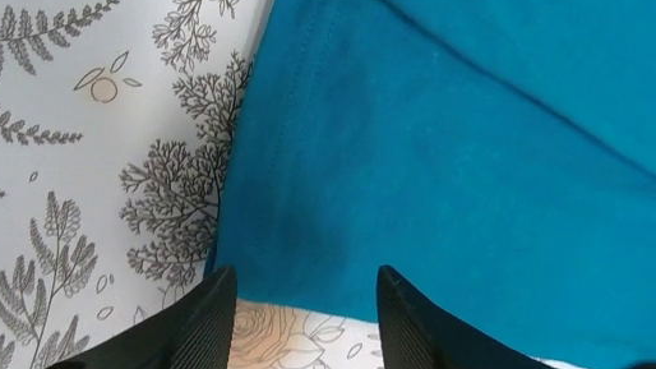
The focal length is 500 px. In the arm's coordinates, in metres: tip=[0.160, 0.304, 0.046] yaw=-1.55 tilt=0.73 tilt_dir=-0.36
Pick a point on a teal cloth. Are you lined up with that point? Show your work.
Teal cloth: at (398, 143)
Going straight down, the gripper lands at: (279, 250)
Offset right in the image ≈ 0.044 m
Offset up in the image ≈ 0.037 m
Image right, in the arm's axes = (cos(yaw), sin(yaw)) = (cos(-1.55), sin(-1.55)) = (0.021, -1.000)
Image up, in the arm's axes = (-sin(yaw), cos(yaw)) = (1.000, 0.021)
Move = offset right × image right + offset up × image up = 0.044 × (0.021, -1.000) + 0.037 × (1.000, 0.021) = (0.038, -0.043) m
Target = tip + move = (0.160, 0.304) + (0.038, -0.043) = (0.198, 0.261) m
Distance to move = √(0.038² + (-0.043)²) = 0.057 m
Lined up (within 0.02 m)? 0.057 ≥ 0.02, so no
